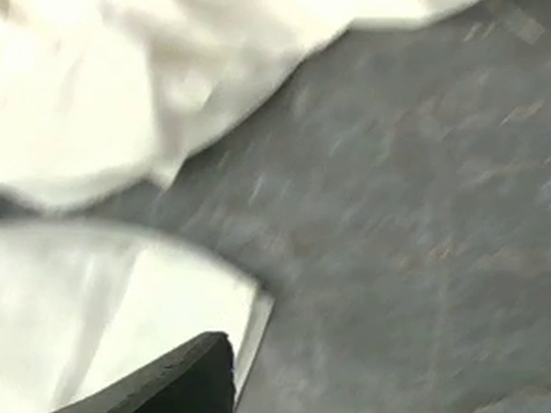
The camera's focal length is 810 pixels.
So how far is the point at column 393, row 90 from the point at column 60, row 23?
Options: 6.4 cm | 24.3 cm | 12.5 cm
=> 12.5 cm
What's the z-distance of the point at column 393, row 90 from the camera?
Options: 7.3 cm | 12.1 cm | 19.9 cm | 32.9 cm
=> 32.9 cm
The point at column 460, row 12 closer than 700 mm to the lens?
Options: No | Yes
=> Yes
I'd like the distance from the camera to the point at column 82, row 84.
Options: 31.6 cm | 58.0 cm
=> 31.6 cm
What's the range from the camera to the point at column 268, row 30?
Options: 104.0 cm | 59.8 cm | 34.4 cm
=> 34.4 cm
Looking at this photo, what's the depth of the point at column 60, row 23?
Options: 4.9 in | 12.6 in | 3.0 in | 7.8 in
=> 12.6 in
